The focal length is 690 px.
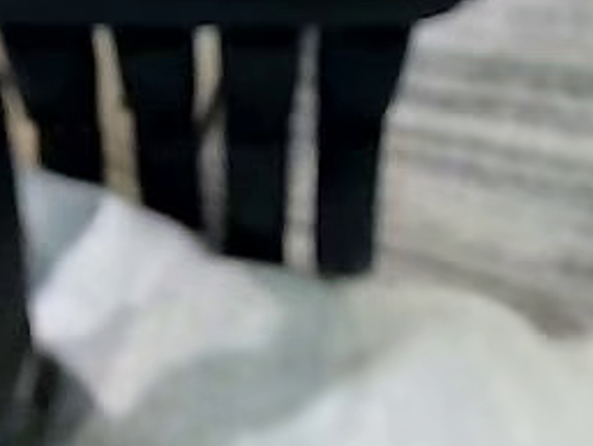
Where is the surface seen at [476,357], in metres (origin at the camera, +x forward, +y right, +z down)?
(0.188, 0.047, 0.034)

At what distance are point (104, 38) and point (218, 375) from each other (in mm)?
74

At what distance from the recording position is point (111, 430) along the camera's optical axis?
0.447ft

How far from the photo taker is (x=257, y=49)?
4.47 inches

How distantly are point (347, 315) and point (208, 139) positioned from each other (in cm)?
6.1

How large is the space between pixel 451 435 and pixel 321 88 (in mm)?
86

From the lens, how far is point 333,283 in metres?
0.170

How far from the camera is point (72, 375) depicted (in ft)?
0.448

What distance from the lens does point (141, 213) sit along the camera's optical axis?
153mm

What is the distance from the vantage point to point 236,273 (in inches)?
6.23

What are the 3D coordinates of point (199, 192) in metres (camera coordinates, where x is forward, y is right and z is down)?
(0.155, -0.022, -0.007)

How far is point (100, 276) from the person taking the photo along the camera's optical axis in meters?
0.144

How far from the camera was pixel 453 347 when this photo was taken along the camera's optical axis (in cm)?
18.8

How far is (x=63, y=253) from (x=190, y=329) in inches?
1.23

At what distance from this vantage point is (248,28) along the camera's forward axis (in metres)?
0.105

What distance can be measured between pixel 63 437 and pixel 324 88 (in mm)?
83

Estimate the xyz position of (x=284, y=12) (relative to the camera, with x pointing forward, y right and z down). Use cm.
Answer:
(8.1, -0.1, -2.5)
